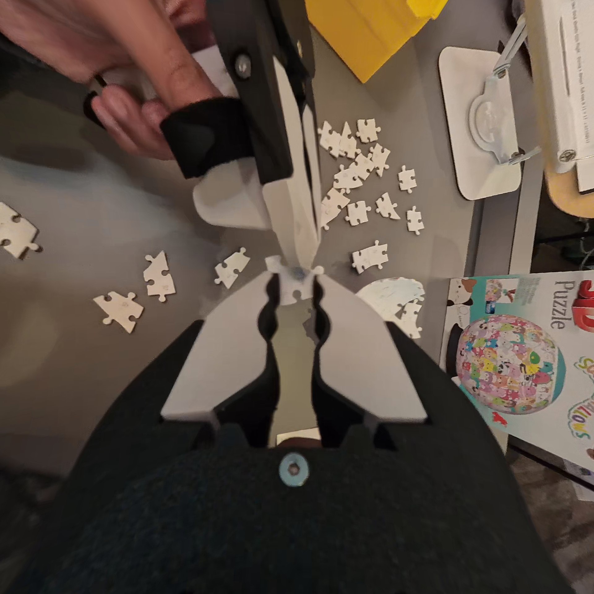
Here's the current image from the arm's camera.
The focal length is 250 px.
Along the optical axis, what's the offset from the surface at 92,417 to the surface at 530,450?
A: 347 cm
B: 226 cm
C: 147 cm
C: 147 cm
Now find how far the surface at 92,417 is from the surface at 555,427.
A: 45 cm
B: 26 cm
A: 45 cm
need distance the surface at 299,187 to the surface at 265,367
A: 5 cm
B: 8 cm
C: 3 cm
D: 2 cm
B: 8 cm
From this vantage point, how far off is the surface at 299,187?
A: 24 cm
B: 11 cm
B: 11 cm
Find the distance between the surface at 555,427 and the camera.
A: 26 cm
B: 40 cm
A: 26 cm
I need to know: is the surface at 470,312 over 20 cm from the camera?
A: No
B: Yes
B: Yes
Depth comparison between the surface at 265,367 and the surface at 475,341: which is farther?
A: the surface at 265,367
B: the surface at 475,341
B: the surface at 475,341
